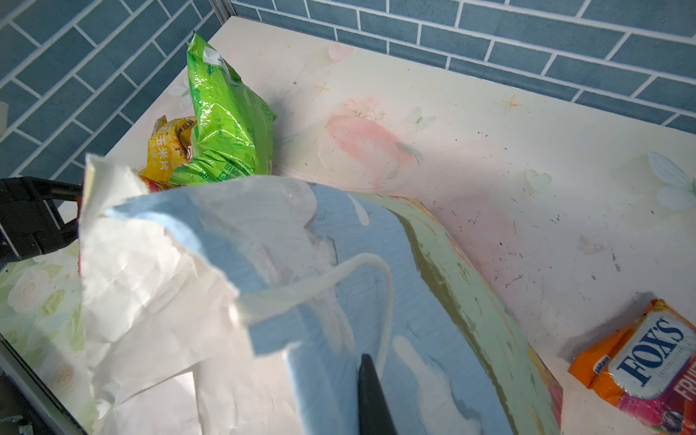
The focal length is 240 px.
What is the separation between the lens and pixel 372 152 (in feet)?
1.335

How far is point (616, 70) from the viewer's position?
350mm

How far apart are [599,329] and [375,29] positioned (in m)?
0.561

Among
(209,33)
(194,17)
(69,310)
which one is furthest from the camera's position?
(209,33)

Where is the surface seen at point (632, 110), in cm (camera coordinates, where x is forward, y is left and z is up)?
(37.8, -43.5, 16.7)

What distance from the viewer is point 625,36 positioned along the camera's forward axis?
31.9 cm

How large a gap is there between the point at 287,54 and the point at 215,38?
0.204 metres

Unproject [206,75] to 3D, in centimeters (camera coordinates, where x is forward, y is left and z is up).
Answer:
(30.8, 18.2, 17.7)

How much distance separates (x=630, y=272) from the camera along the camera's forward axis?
0.985 feet

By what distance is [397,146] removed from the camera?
0.405 m

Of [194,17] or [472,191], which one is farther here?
[194,17]

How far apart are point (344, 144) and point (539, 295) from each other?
34.3cm

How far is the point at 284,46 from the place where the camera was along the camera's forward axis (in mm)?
532

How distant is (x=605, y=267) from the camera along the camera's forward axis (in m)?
0.306

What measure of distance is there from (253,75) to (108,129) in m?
0.322

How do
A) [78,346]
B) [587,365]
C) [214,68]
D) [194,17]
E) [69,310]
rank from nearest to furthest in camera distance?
[587,365] < [214,68] < [78,346] < [69,310] < [194,17]

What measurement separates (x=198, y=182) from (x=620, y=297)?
0.539 metres

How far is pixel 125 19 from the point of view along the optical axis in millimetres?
472

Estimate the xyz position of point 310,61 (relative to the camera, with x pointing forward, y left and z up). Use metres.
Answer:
(0.504, 0.085, 0.315)

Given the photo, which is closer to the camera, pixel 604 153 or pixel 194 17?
pixel 604 153

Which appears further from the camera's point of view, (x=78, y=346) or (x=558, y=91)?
(x=558, y=91)

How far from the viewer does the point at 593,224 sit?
326mm

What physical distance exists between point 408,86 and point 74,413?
26.70 inches
